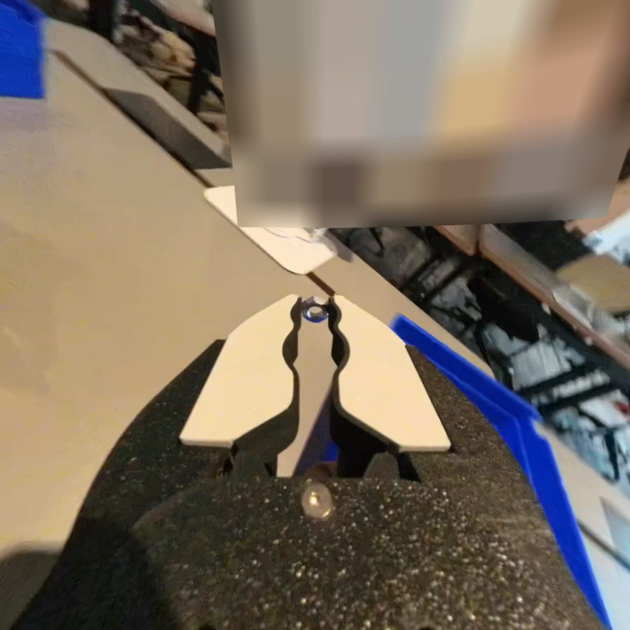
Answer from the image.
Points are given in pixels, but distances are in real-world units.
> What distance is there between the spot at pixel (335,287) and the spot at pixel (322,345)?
Going straight from the spot at pixel (335,287) to the spot at pixel (322,345) covers 13.5 centimeters.
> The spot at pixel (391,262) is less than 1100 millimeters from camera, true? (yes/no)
No
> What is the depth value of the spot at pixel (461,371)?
The spot at pixel (461,371) sits 32.1 centimeters from the camera.
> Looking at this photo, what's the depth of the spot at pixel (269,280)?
In camera coordinates, the spot at pixel (269,280) has a depth of 39.7 centimeters.
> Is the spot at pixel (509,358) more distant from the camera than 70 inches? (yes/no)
Yes
